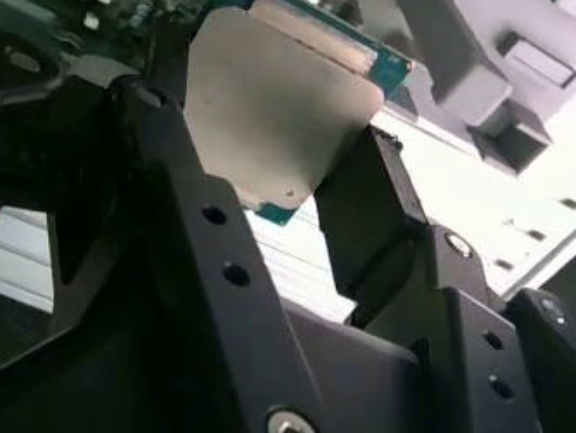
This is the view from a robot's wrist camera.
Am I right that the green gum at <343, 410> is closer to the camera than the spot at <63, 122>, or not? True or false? I can't tell, because I don't see any green gum.
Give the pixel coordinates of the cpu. <277, 97>
